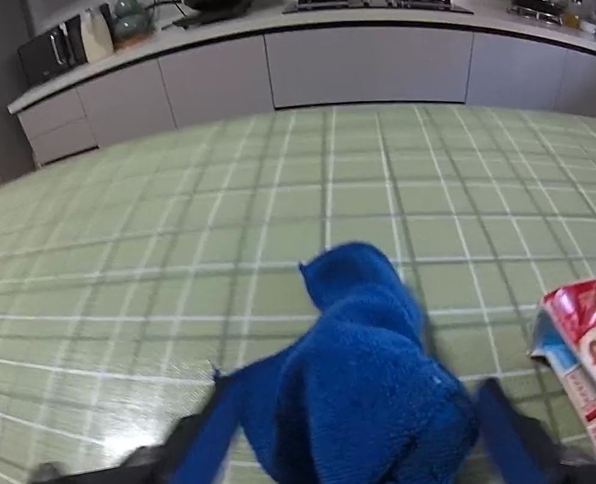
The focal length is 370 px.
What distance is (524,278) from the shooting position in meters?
0.161

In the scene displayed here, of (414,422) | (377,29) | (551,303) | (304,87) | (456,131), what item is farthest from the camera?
(304,87)

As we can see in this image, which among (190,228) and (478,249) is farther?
(190,228)

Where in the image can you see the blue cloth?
(366, 387)

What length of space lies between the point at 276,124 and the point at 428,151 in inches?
5.01

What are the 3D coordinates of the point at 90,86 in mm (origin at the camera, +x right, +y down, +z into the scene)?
(-860, -648, 1248)

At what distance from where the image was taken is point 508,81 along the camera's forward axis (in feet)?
3.822

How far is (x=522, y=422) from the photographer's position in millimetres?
73

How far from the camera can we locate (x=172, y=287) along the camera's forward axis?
180 mm

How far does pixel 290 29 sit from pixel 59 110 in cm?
102.6

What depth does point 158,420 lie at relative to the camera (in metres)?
0.129

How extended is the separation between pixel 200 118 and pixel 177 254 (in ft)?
4.288

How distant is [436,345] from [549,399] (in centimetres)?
5.4

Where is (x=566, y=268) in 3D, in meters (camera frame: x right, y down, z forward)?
(0.144, 0.011, 0.162)

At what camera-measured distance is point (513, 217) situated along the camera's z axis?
0.195 m

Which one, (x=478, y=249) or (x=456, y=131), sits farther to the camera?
(x=456, y=131)

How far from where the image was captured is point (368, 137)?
271 millimetres

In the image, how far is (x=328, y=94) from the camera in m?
1.273
